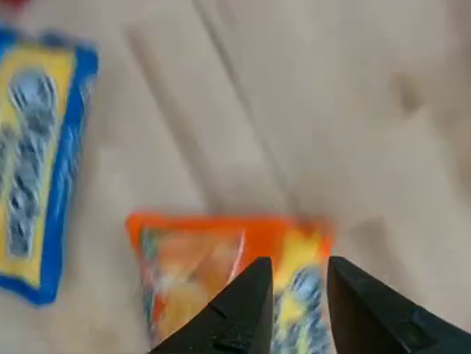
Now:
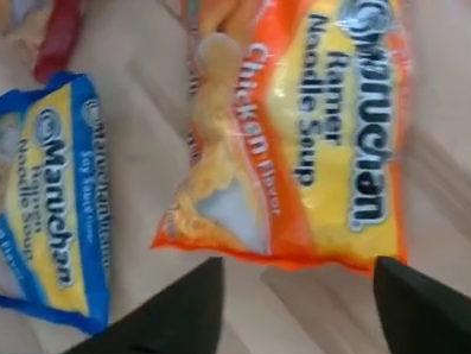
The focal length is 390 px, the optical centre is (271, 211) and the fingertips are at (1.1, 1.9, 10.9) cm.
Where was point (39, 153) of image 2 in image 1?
[16, 116]
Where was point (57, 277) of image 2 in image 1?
[9, 246]
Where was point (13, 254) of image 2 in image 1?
out of view
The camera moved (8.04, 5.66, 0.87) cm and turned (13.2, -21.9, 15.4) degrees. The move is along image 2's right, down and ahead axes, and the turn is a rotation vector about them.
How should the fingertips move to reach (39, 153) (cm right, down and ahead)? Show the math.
Match in image 1: (16, 116)
Lens distortion: small
Without the rotation = (16, 116) rotated by (-13.2, 21.9, -15.4) degrees = (192, 256)
Parallax in x = 192 - 39 = 153 px
Pixels from centre = 192 - 271 = -79 px
Depth = (focal length * move right - pixels from centre * move ahead) / parallax = (390 * 8.04 - (-79) * 0.87) / 153 = (3135.6 - (-68.73)) / 153 = 3204.33 / 153 = 20.9 cm
Right of the camera = (x - centre x) * depth / focal length = (39 - 271) * 20.9 / 390 = -12.4 cm
Down from the camera = (y - centre y) * depth / focal length = (153 - 211) * 20.9 / 390 = -3.1 cm
Offset = (right, down, depth) - fingertips = (-12.4, -3.1, 20.9) - (1.1, 1.9, 10.9) = (-13.5, -5.0, 10.0) cm
Is that point where the fingertips would close? no
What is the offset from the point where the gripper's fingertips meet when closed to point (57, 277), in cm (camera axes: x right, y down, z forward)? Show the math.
Match in image 1: (9, 246)
Lens distortion: small
Without the rotation = (9, 246) rotated by (-13.2, 21.9, -15.4) degrees = (205, 372)
Parallax in x = 205 - 57 = 148 px
Pixels from centre = 205 - 271 = -66 px
Depth = (focal length * move right - pixels from centre * move ahead) / parallax = (390 * 8.04 - (-66) * 0.87) / 148 = (3135.6 - (-57.42)) / 148 = 3193.02 / 148 = 21.6 cm
Right of the camera ~ -12.0 cm
Down from the camera ~ 3.7 cm
Offset = (right, down, depth) - fingertips = (-12.0, 3.7, 21.6) - (1.1, 1.9, 10.9) = (-13.1, 1.8, 10.7) cm
Is that point where the fingertips would close? no
